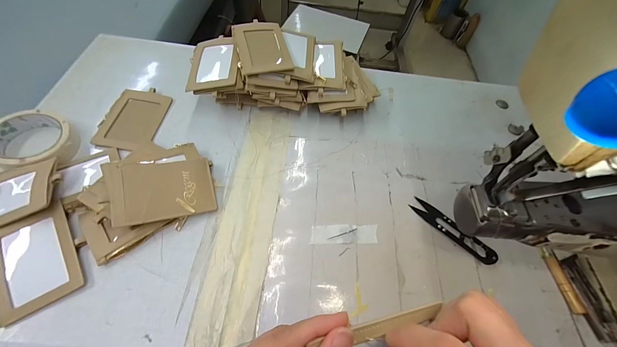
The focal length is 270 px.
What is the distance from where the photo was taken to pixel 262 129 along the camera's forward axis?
418 millimetres

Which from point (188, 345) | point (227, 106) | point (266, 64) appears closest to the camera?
point (188, 345)

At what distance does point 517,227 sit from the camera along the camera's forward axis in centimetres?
21.6

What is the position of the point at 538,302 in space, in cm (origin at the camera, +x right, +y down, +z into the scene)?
(27.9, 15.7, 32.2)

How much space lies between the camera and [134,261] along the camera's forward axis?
302 millimetres

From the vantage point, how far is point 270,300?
11.73 inches

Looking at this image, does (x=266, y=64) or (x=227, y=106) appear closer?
(x=266, y=64)

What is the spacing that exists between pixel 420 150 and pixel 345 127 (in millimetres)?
123

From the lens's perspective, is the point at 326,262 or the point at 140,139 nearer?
the point at 326,262

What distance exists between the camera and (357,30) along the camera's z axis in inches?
40.57

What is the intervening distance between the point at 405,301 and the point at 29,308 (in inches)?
15.55

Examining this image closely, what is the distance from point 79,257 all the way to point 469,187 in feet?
1.342

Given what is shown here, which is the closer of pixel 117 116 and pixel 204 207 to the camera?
pixel 204 207

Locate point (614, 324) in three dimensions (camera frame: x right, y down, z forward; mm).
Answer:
(352, 174, 306)

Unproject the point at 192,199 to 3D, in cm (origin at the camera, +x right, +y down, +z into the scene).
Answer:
(-14.4, 3.2, 33.0)

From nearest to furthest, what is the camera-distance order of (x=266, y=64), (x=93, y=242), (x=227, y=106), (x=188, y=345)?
(x=188, y=345)
(x=93, y=242)
(x=266, y=64)
(x=227, y=106)

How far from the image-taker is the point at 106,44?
490 millimetres

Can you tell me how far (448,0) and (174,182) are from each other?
2.006m

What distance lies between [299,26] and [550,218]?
42.75 inches

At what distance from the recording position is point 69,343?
260 mm

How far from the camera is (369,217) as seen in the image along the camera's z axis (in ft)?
1.170

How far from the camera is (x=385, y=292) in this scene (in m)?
0.314

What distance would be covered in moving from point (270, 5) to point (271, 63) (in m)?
1.499
